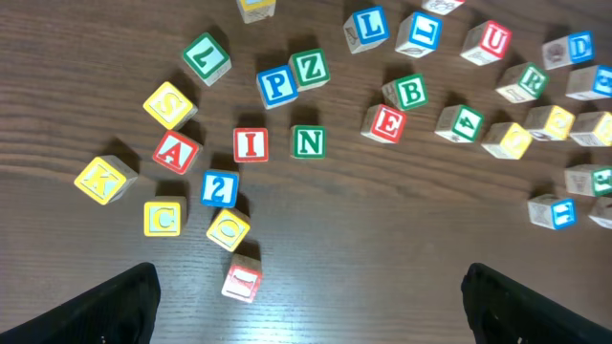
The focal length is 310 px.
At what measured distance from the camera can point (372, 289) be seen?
13.51 inches

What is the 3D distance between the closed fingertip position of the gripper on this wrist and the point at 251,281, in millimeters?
209

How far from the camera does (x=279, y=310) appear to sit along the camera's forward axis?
32.6cm

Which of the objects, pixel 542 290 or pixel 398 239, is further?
pixel 542 290

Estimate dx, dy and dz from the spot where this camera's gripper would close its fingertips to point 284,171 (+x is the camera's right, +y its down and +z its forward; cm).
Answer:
(-2.3, -3.5, 21.8)

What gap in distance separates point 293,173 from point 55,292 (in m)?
0.246

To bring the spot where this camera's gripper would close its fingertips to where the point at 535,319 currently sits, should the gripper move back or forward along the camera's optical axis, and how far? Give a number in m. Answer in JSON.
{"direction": "back", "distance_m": 0.031}

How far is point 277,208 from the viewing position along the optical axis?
315 mm

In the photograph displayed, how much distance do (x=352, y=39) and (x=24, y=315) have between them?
39.9cm

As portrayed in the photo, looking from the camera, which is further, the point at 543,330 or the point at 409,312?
the point at 409,312

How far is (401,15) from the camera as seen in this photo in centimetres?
32.1

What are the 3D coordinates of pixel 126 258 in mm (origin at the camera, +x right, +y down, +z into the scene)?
(-173, 82, 293)

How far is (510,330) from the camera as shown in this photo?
7.1cm

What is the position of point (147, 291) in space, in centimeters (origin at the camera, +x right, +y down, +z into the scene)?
(-4.8, 3.6, 9.2)

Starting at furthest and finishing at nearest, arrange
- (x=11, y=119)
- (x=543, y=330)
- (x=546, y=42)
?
1. (x=546, y=42)
2. (x=11, y=119)
3. (x=543, y=330)

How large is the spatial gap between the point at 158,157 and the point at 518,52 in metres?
0.398

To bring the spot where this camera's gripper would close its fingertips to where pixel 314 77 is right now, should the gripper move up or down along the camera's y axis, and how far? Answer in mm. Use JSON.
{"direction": "up", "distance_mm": 119}

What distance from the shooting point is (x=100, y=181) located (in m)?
0.255

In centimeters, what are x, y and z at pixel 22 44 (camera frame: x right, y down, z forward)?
(-24.4, -10.9, 26.3)

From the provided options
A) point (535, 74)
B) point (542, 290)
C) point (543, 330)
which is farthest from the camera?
point (542, 290)

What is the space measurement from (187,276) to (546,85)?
0.453 m

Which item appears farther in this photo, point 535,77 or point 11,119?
point 535,77

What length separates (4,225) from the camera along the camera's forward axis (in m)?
0.271

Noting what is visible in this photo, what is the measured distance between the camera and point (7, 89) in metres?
0.263

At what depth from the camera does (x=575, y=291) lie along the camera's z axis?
39.7cm

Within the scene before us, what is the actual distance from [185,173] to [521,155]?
1.233 feet

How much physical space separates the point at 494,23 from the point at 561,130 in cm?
14.0
